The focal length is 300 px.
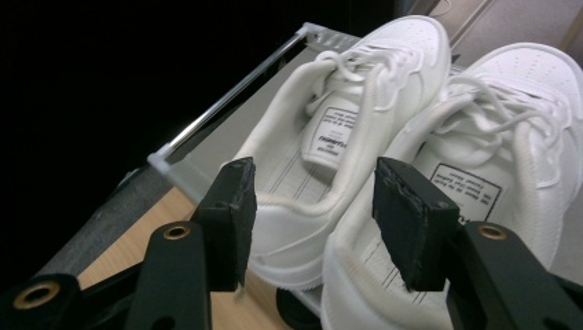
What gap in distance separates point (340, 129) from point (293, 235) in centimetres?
9.0

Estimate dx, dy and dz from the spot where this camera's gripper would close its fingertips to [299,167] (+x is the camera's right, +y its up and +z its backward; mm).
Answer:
(-2, 5, -118)

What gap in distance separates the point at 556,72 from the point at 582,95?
23 millimetres

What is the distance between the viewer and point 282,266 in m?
0.177

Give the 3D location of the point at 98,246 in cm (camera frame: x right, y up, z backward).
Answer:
(-81.1, -34.6, -125.0)

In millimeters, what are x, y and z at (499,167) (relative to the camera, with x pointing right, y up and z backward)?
(118, -1, -167)

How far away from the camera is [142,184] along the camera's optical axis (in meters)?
1.402

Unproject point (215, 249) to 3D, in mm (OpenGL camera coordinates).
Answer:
(-19, -21, -73)

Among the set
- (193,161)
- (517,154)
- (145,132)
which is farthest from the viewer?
(145,132)

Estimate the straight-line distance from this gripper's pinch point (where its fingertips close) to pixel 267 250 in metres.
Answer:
0.071

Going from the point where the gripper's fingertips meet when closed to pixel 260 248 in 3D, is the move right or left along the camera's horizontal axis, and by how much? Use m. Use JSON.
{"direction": "left", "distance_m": 0.025}

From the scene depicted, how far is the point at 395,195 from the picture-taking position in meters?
0.086

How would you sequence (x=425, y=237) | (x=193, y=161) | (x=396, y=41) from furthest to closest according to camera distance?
(x=193, y=161), (x=396, y=41), (x=425, y=237)

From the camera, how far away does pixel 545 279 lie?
0.055 m

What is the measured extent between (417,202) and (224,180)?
52mm

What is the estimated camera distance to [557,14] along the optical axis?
4.472ft

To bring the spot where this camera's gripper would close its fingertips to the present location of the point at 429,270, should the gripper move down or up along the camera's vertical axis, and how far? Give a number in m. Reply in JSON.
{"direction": "down", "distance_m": 0.020}

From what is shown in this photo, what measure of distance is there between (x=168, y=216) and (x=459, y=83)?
478mm

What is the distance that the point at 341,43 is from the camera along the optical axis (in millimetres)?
381

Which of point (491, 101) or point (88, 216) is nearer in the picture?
point (491, 101)

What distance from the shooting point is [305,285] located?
19.3 cm

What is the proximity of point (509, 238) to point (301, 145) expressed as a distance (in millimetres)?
173

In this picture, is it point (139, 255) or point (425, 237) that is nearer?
point (425, 237)

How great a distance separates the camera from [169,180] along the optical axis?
299mm

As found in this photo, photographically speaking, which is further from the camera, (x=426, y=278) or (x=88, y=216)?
(x=88, y=216)

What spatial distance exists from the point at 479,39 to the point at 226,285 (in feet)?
5.597

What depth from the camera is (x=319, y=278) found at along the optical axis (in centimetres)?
18.9
